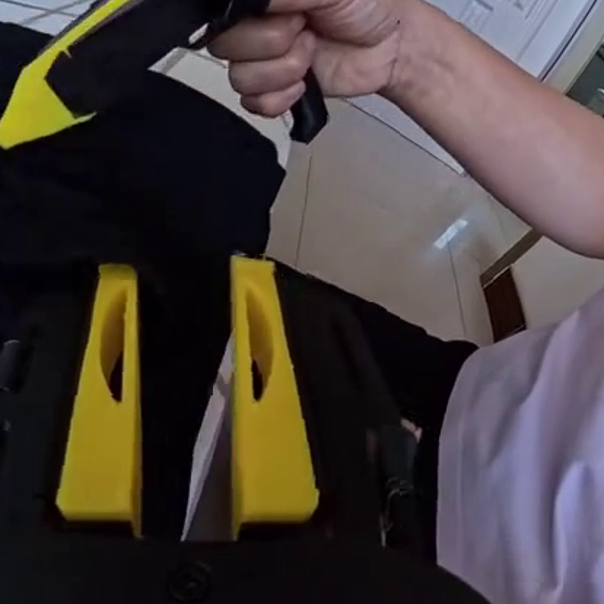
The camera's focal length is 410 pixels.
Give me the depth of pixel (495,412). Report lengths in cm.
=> Around 37.9 cm.
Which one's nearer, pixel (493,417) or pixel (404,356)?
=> Pixel (493,417).
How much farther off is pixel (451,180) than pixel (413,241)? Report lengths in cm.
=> Around 67.8 cm.
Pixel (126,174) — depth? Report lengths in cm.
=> Around 30.7 cm.
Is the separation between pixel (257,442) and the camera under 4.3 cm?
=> No.
